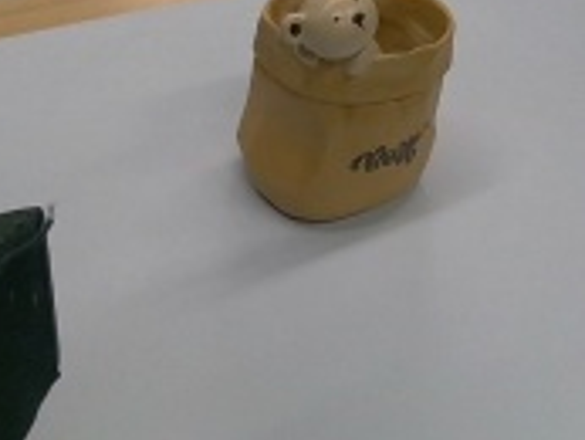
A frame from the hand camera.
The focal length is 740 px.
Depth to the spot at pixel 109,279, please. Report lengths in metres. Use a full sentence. The camera is separated from the spot at pixel 109,279 by 0.28 metres.
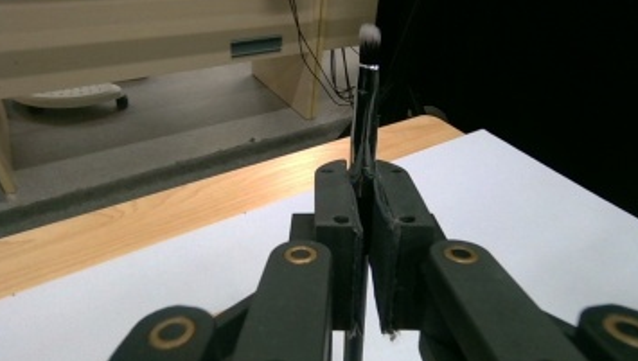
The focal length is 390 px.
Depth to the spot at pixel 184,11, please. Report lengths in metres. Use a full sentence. The camera is separated from the spot at pixel 184,11 by 1.25 metres.
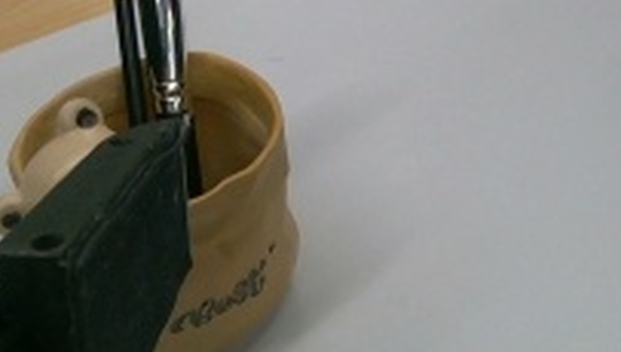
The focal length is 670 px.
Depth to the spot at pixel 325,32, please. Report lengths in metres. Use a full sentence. The camera is separated from the spot at pixel 325,32 by 0.35 metres.
